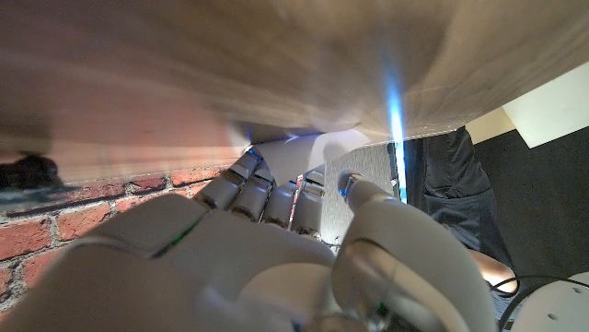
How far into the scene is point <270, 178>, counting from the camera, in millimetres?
126 mm
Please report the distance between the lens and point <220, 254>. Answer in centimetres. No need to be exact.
6 cm
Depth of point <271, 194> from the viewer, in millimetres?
122 mm
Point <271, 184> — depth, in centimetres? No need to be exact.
12 cm
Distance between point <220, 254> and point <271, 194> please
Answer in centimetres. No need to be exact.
6 cm
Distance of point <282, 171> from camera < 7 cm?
No
